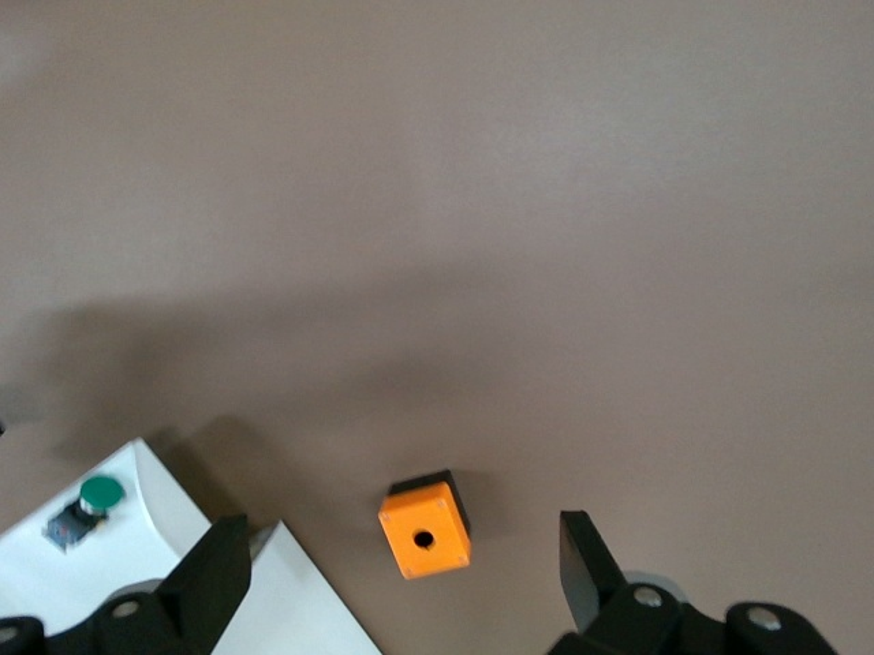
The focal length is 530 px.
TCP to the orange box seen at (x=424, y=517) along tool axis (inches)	13.7
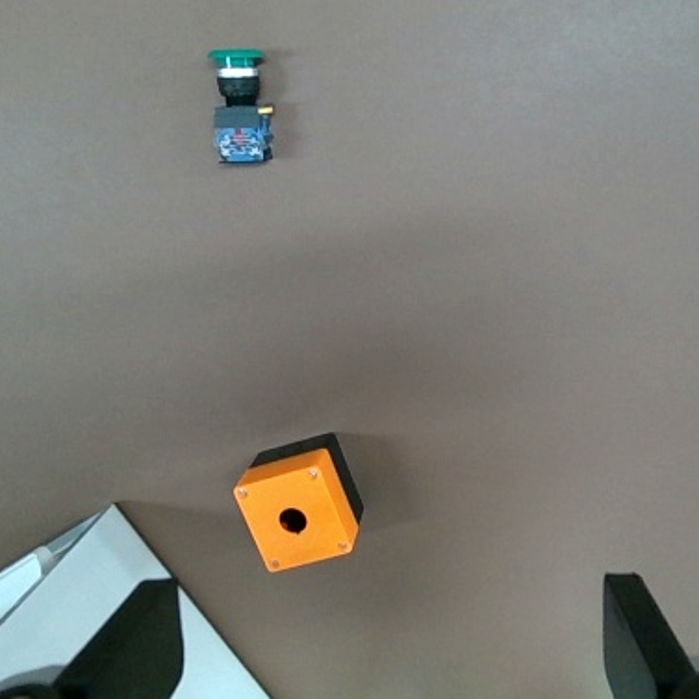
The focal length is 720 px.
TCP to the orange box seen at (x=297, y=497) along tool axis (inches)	14.6
